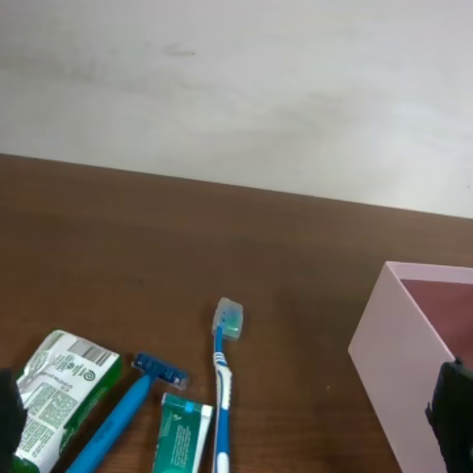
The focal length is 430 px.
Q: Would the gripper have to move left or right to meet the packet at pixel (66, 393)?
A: Left
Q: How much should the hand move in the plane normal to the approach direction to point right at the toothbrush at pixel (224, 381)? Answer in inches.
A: Left: 0.2 inches / down: 6.0 inches
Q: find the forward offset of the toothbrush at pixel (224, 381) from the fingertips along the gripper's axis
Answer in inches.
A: Approx. 6.1 inches
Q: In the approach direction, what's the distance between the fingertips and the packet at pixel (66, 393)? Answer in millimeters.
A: Approx. 110 millimeters
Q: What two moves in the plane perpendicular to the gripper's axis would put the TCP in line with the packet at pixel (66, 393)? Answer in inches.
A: Left: 3.7 inches / down: 4.6 inches
